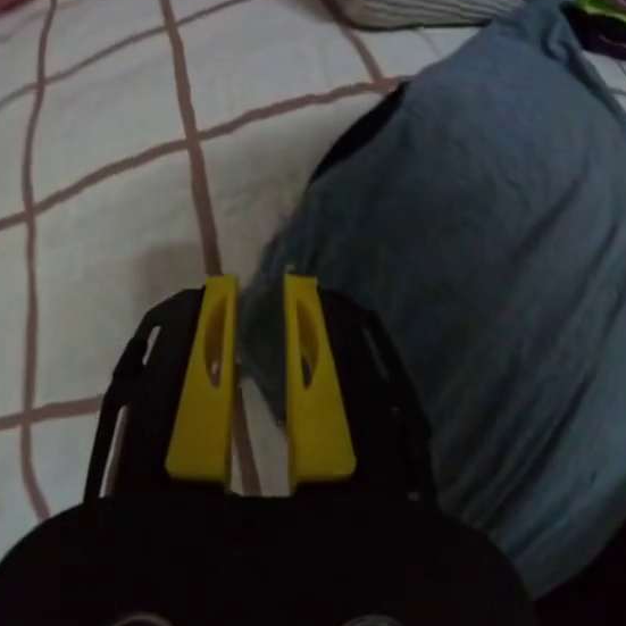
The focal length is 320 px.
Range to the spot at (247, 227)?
267 mm
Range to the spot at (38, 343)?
240 mm
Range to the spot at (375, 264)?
255 mm
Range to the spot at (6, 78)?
266 mm
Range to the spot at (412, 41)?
314 mm
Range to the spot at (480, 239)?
261 mm
